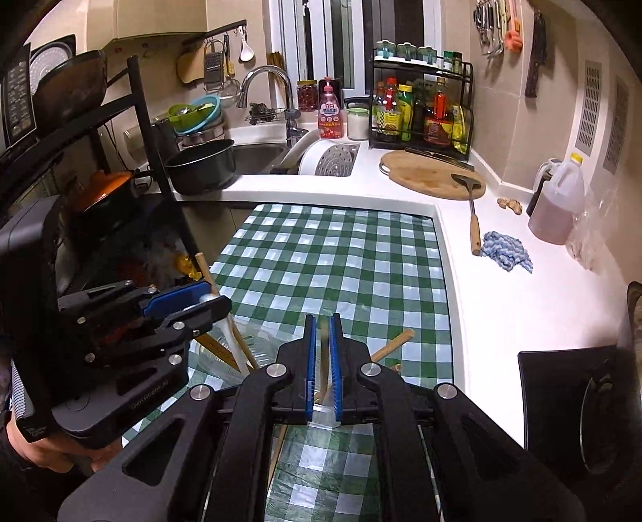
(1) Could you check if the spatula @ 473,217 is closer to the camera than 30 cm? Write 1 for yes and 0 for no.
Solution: 0
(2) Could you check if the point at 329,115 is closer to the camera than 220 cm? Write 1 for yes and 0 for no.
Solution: 1
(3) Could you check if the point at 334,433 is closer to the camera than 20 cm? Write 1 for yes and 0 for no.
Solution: 0
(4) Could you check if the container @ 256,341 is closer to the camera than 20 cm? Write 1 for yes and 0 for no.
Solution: 0
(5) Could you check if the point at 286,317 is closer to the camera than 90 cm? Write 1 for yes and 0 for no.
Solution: 1
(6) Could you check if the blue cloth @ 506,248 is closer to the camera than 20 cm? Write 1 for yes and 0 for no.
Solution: 0
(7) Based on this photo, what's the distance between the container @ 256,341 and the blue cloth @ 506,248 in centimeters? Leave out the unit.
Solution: 49.1
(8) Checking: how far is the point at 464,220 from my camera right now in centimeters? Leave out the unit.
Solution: 50.0
